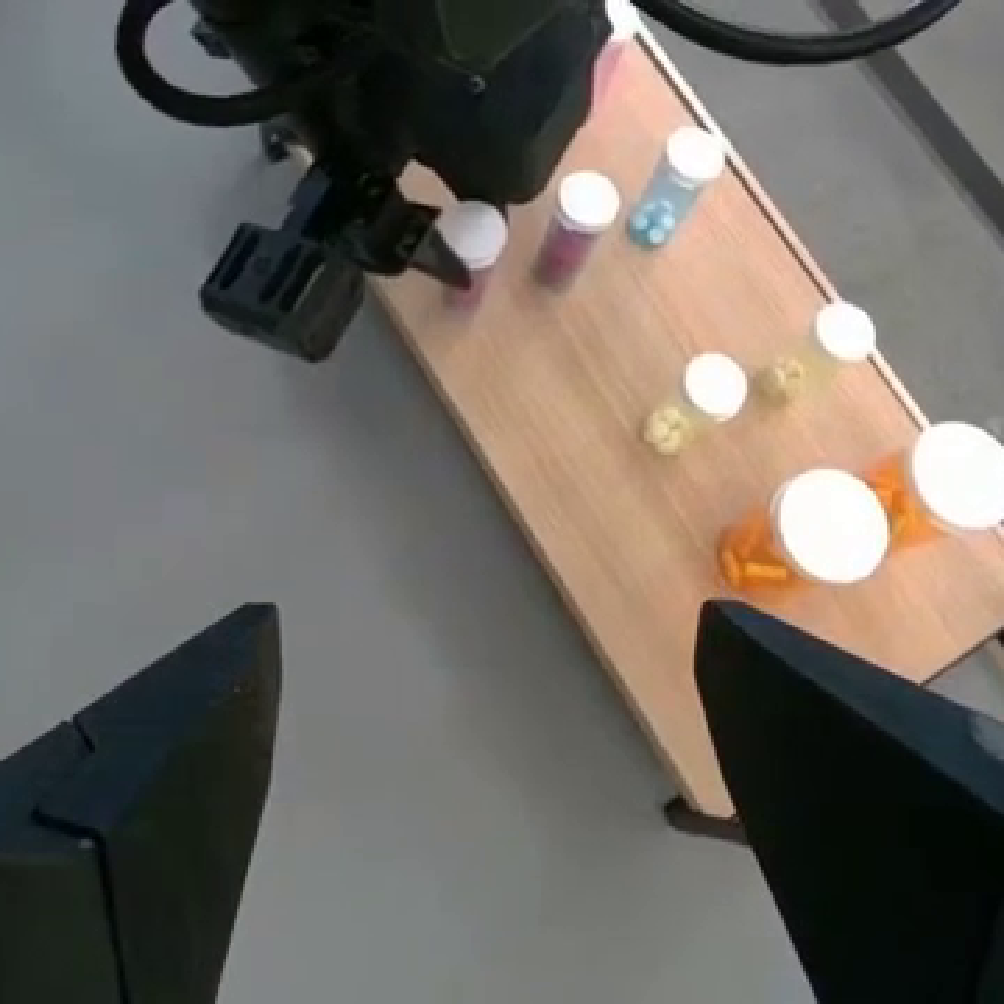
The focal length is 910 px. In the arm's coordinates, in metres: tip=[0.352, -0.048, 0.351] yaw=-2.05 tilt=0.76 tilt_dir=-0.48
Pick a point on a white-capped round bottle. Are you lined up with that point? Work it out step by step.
White-capped round bottle: at (712, 394)
Where the gripper would land if it went straight down: (444, 824)
Error right in the picture ~ 0.104 m
Error up in the picture ~ 0.157 m
Picture right, in the arm's axes = (cos(yaw), sin(yaw)) = (cos(-2.05), sin(-2.05)) = (-0.461, -0.887)
Picture up, in the arm's axes = (-sin(yaw), cos(yaw)) = (0.887, -0.461)
Move = error right * picture right + error up * picture up = 0.104 * (-0.461, -0.887) + 0.157 * (0.887, -0.461) = (0.091, -0.165) m
Target = tip + move = (0.352, -0.048) + (0.091, -0.165) = (0.443, -0.213) m
Length of the move = sqrt(0.091**2 + (-0.165)**2) = 0.188 m
Lined up (within 0.02 m)? 0.188 >= 0.02, so no
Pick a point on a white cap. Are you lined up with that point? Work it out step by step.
White cap: at (960, 461)
Where the gripper would land if it went straight down: (444, 824)
Error right in the picture ~ 0.204 m
Error up in the picture ~ 0.132 m
Picture right, in the arm's axes = (cos(yaw), sin(yaw)) = (cos(-2.05), sin(-2.05)) = (-0.461, -0.887)
Picture up, in the arm's axes = (-sin(yaw), cos(yaw)) = (0.887, -0.461)
Move = error right * picture right + error up * picture up = 0.204 * (-0.461, -0.887) + 0.132 * (0.887, -0.461) = (0.023, -0.242) m
Target = tip + move = (0.352, -0.048) + (0.023, -0.242) = (0.375, -0.290) m
Length of the move = sqrt(0.023**2 + (-0.242)**2) = 0.243 m
Lined up (within 0.02 m)? 0.243 >= 0.02, so no
